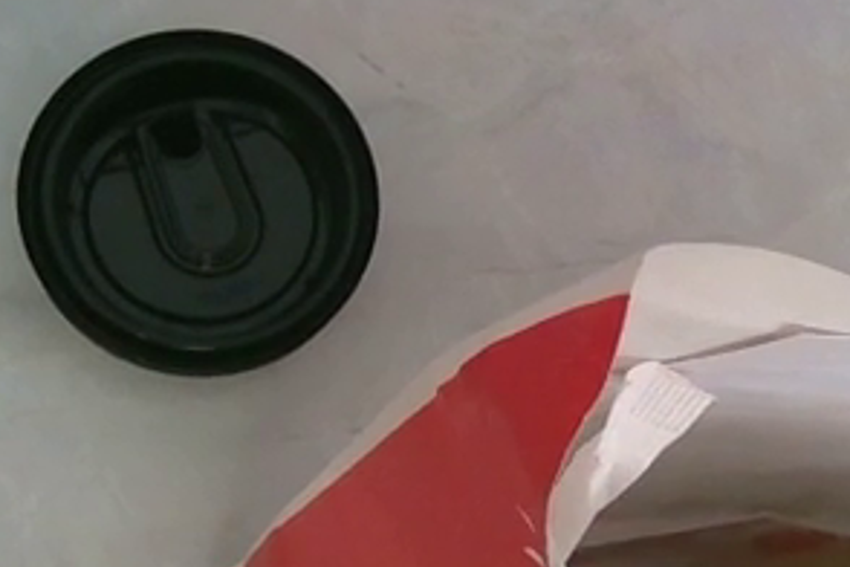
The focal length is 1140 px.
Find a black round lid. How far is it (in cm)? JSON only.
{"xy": [200, 198], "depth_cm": 30.9}
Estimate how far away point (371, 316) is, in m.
0.341
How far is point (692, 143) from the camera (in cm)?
40.7
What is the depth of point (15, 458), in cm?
29.1
